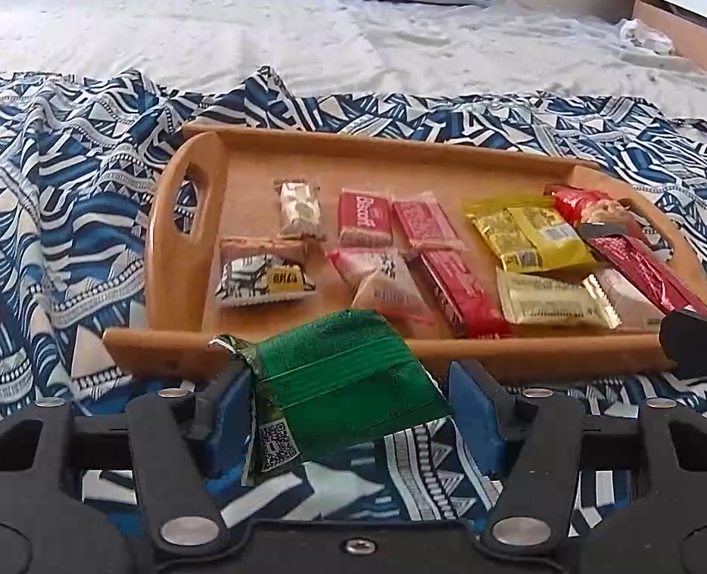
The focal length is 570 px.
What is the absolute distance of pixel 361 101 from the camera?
1.786ft

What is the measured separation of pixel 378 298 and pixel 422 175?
197mm

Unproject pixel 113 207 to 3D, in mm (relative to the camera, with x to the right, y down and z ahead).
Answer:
(-154, -49, 338)

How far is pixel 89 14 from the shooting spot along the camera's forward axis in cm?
84.6

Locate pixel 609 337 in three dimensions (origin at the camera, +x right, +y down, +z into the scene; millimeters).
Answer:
(139, 30, 286)

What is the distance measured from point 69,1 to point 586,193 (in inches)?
42.57

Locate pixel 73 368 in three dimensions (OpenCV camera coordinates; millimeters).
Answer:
(-133, 42, 246)

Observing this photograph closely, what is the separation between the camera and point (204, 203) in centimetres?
35.7

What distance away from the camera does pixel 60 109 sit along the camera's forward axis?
0.476 metres

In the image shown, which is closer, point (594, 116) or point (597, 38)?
point (594, 116)

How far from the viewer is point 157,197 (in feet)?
1.013

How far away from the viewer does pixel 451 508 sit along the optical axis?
0.729ft

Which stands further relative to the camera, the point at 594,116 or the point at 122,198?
the point at 594,116

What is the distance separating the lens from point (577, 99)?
707mm

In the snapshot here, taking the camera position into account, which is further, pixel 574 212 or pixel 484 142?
pixel 484 142

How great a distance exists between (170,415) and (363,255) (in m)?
0.223

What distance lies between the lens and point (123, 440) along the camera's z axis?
9.0 centimetres

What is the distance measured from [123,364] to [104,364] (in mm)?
14

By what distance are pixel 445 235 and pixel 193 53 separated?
1.653ft

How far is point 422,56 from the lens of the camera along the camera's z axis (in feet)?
2.652

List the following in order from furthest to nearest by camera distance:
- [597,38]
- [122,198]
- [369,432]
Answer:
[597,38], [122,198], [369,432]

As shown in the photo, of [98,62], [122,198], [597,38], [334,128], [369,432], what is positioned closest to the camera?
[369,432]

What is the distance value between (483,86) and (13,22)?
2.704 ft
